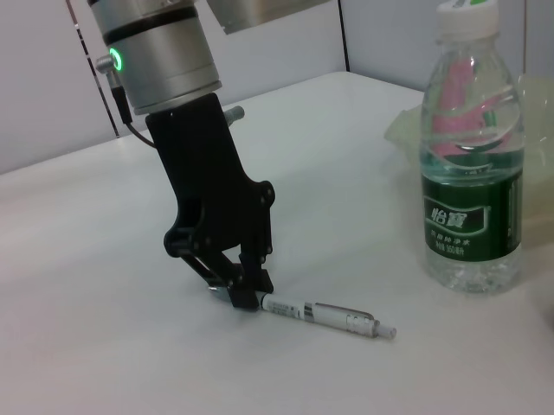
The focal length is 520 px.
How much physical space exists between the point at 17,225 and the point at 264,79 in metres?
0.449

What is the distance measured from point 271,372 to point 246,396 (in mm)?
22

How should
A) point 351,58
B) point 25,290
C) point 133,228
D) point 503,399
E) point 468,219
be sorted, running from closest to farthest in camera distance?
point 503,399
point 468,219
point 25,290
point 133,228
point 351,58

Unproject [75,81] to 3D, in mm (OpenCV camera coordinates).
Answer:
(-296, -181, 756)

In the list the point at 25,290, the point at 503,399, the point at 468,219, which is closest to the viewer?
the point at 503,399

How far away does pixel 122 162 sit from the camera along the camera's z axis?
705 millimetres

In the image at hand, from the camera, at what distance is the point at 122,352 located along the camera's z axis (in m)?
0.363

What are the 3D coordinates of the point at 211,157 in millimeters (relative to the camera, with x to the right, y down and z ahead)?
(-42, -30, 308)

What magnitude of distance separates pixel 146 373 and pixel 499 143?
25.7cm

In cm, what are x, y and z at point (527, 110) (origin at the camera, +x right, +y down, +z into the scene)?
(23.8, -9.6, 51.6)

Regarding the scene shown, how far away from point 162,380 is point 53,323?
0.129 metres

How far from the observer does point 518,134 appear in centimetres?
29.8

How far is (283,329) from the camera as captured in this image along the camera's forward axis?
352mm

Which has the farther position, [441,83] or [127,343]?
[127,343]

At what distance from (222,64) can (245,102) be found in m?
0.068

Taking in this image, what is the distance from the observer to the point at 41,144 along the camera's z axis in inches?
30.23

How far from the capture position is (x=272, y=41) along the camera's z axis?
0.846 metres

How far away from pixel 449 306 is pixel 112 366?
0.226m

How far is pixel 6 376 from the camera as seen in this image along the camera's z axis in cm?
36.3

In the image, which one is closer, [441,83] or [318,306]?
[441,83]

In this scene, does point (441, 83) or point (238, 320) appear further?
point (238, 320)

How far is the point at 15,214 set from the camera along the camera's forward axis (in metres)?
0.613

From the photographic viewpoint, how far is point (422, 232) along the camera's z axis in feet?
1.395
